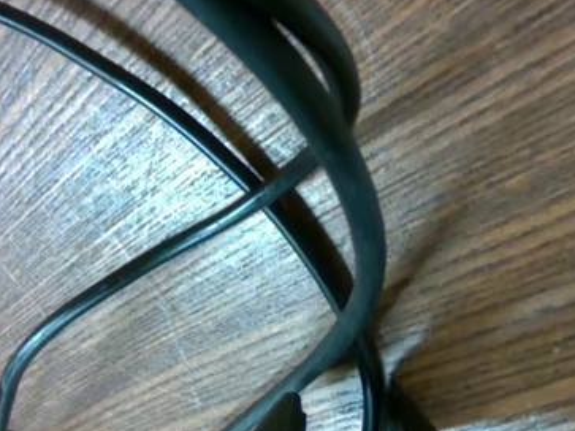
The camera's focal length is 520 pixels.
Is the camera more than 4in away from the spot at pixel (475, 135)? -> Nope.
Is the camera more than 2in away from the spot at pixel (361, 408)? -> Yep.
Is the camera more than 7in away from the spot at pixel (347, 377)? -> Nope.
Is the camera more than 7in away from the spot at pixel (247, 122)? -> Nope.
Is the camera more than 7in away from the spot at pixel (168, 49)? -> Nope.
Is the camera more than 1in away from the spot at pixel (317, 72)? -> Yep.
